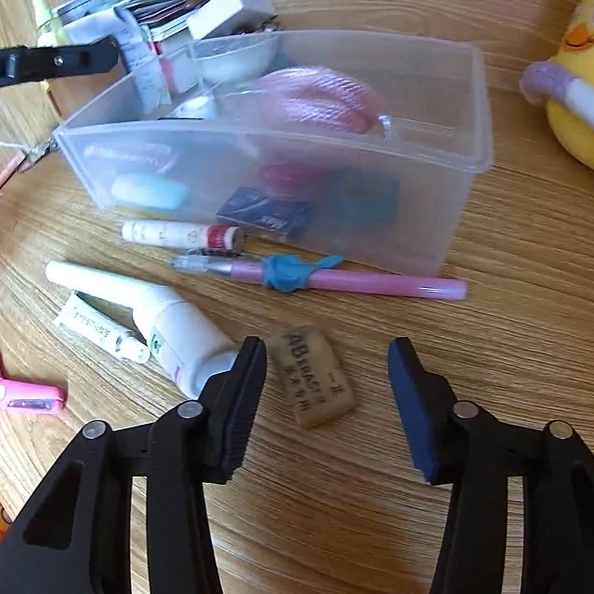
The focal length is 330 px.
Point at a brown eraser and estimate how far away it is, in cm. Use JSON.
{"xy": [318, 376], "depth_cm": 12.1}
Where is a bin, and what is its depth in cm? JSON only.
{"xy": [277, 145], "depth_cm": 11.8}
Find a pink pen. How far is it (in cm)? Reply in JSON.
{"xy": [358, 280], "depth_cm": 15.0}
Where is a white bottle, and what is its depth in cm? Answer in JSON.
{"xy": [181, 333], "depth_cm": 11.6}
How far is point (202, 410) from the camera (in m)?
0.074
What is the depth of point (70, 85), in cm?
22.5
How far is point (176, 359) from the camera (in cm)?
11.1
